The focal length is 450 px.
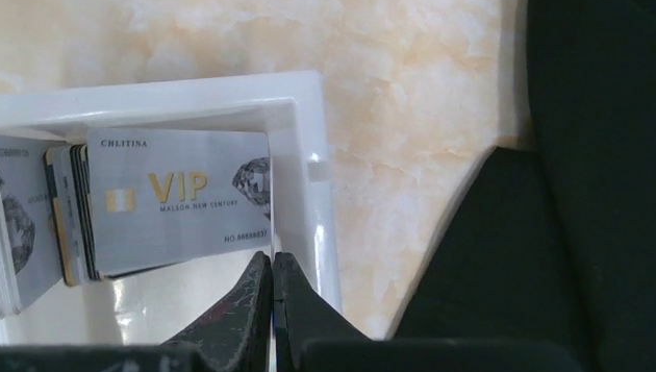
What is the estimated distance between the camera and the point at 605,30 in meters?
0.234

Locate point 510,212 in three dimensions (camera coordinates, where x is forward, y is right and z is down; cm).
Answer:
(25.0, 9.7, 1.4)

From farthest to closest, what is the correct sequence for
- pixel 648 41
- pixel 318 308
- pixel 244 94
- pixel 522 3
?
1. pixel 522 3
2. pixel 648 41
3. pixel 244 94
4. pixel 318 308

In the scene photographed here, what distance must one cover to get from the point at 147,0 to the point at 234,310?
0.179 m

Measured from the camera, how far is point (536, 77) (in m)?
0.248

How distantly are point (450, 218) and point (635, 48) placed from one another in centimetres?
12.1

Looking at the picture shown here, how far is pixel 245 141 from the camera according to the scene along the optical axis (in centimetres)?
17.3

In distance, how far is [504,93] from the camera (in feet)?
0.878

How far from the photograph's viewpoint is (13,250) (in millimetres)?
129

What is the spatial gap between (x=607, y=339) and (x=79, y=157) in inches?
10.19

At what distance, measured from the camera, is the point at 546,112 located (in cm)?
24.5

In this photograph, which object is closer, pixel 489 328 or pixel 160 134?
pixel 160 134

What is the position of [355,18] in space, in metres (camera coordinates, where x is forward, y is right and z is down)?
(0.241, 0.014, -0.088)

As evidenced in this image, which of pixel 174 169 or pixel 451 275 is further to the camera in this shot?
pixel 451 275

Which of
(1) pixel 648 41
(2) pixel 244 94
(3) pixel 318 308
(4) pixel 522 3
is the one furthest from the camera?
(4) pixel 522 3

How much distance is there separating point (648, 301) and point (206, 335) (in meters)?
0.237

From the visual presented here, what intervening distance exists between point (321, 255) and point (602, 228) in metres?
0.163

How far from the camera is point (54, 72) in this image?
0.201 metres

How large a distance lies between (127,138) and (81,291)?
9.9 centimetres

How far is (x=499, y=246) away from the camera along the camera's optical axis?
9.83 inches

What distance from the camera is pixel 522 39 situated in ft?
0.883

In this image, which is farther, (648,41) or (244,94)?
(648,41)

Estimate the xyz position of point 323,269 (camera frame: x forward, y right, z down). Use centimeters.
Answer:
(15.2, -0.2, 2.8)
